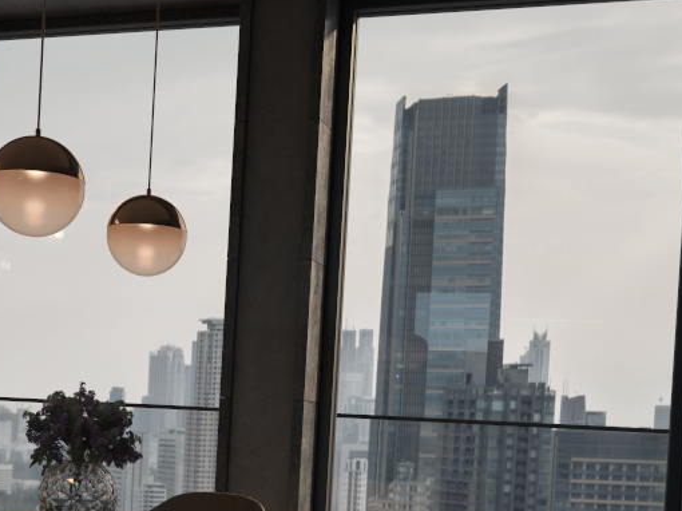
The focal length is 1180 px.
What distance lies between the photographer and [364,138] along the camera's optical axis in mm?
5445

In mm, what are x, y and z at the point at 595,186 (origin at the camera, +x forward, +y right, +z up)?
(5176, 1051, 270)

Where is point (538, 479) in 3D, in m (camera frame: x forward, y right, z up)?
(5.03, 0.84, -0.95)

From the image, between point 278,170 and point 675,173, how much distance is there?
1631 millimetres

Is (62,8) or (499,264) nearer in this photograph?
(499,264)

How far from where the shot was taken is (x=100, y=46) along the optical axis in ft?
19.1

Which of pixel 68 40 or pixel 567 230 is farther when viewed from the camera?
pixel 68 40

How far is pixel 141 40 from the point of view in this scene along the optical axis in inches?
227

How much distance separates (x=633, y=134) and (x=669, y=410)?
1.15 metres

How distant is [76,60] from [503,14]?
2009mm

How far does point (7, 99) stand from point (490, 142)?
7.77ft

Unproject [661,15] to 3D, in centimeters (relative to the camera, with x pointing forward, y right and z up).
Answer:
(523, 129, 95)

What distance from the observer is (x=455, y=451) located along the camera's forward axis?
5130 mm

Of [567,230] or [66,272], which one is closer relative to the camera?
[567,230]

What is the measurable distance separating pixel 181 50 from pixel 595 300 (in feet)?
7.31

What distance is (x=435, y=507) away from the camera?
511 centimetres

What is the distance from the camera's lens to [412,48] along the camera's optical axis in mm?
5455

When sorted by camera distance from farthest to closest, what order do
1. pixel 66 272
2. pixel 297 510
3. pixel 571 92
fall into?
pixel 66 272
pixel 571 92
pixel 297 510

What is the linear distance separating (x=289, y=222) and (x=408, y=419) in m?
1.00

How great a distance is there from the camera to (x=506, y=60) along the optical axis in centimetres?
535

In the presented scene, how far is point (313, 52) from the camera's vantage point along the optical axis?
5.24 meters

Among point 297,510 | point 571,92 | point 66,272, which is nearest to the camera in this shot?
point 297,510

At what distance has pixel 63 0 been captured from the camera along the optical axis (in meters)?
5.65
